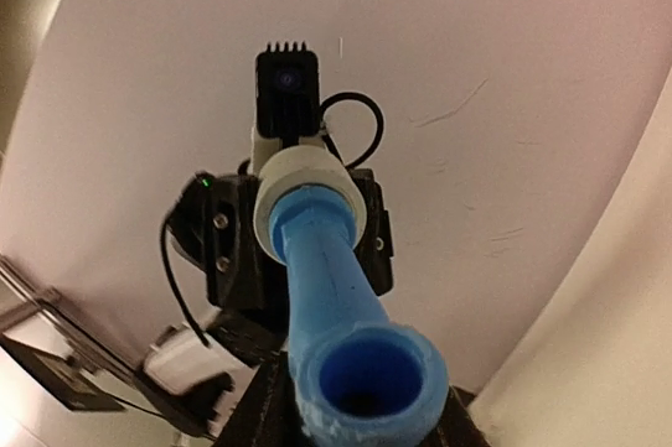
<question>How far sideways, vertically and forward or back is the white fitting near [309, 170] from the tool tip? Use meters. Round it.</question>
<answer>left 0.01, up 0.03, forward 0.06</answer>
